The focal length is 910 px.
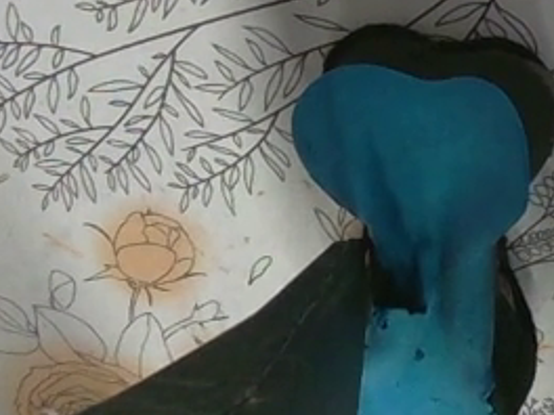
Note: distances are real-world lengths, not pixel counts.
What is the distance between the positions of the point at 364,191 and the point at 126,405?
0.06m

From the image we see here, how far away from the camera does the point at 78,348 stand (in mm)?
209

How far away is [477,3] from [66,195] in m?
0.09

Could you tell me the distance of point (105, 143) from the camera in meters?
0.17

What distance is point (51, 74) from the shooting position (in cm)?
17.0

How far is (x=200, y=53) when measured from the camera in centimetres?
15.8

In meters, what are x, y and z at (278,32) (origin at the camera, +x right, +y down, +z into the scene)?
(0.001, -0.029, 0.151)

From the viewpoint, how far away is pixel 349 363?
12.5 centimetres

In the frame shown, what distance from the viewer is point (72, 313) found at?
0.20 m

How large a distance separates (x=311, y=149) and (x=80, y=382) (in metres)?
0.10

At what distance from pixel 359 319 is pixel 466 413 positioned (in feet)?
0.10

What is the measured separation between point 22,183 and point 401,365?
0.08 meters

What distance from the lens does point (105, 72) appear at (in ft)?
0.54

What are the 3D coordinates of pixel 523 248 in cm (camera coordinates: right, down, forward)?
(4.4, 0.8, 16.1)

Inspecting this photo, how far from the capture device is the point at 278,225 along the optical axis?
174mm

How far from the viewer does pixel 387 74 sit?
128mm

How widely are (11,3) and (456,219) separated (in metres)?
0.09

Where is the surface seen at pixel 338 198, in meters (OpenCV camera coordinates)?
(0.010, -0.001, 0.141)
